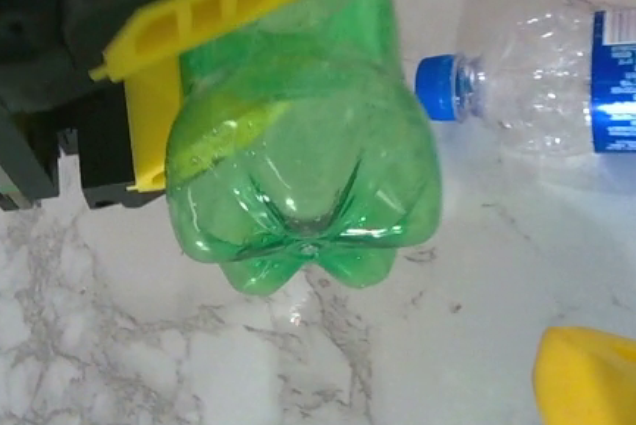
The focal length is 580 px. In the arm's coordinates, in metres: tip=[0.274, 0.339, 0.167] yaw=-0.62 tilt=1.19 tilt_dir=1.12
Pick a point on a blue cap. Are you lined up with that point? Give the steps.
Blue cap: pixel (435, 83)
Where the gripper would land if it went straight down: below the image
Error right in the image ≈ 0.039 m
Error up in the image ≈ 0.151 m
Image right, in the arm's axes = (cos(yaw), sin(yaw)) = (cos(-0.62), sin(-0.62)) = (0.814, -0.581)
Image up, in the arm's axes = (-sin(yaw), cos(yaw)) = (0.581, 0.814)
Move = error right × image right + error up × image up = 0.039 × (0.814, -0.581) + 0.151 × (0.581, 0.814) = (0.119, 0.100) m
Target = tip + move = (0.274, 0.339) + (0.119, 0.100) = (0.393, 0.439) m
Distance to move = √(0.119² + 0.100²) = 0.155 m
Lined up (within 0.02 m)? 0.155 ≥ 0.02, so no
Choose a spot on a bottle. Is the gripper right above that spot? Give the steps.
Bottle: pixel (569, 83)
Where the gripper would land if it went straight down: below the image
Error right in the image ≈ 0.085 m
Error up in the image ≈ 0.122 m
Image right, in the arm's axes = (cos(yaw), sin(yaw)) = (cos(-0.62), sin(-0.62)) = (0.814, -0.581)
Image up, in the arm's axes = (-sin(yaw), cos(yaw)) = (0.581, 0.814)
Move = error right × image right + error up × image up = 0.085 × (0.814, -0.581) + 0.122 × (0.581, 0.814) = (0.140, 0.050) m
Target = tip + move = (0.274, 0.339) + (0.140, 0.050) = (0.414, 0.389) m
Distance to move = √(0.140² + 0.050²) = 0.149 m
Lined up (within 0.02 m)? 0.149 ≥ 0.02, so no
